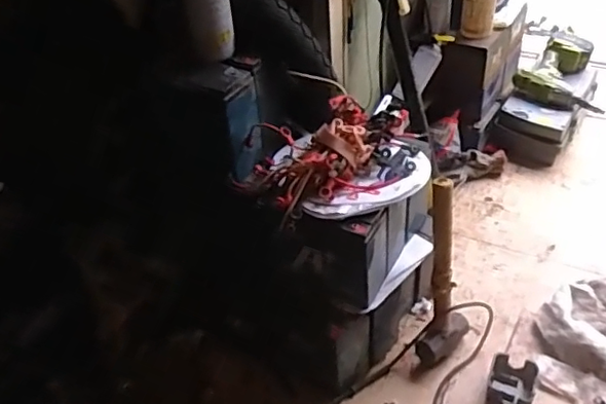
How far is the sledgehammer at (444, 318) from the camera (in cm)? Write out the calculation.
Edge pixels: (450, 179), (431, 369)
Physical span across the line of sight: about 31.8 cm
Span in the image = sqrt((450 - 431)^2 + (369 - 179)^2) = 191 px
Focal length: about 580 px
Depth = focal length * physical span / span in the image = 580 * 31.8 / 191 = 96.6 cm
